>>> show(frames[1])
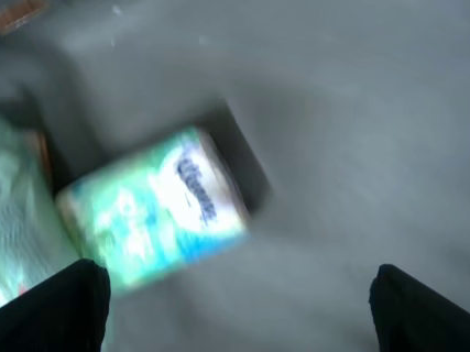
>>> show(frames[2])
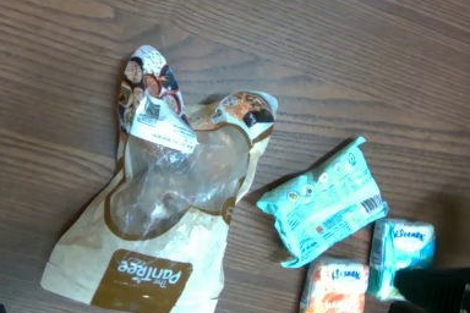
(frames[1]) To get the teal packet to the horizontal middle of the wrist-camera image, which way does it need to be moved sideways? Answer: right
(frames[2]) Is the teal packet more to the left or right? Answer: right
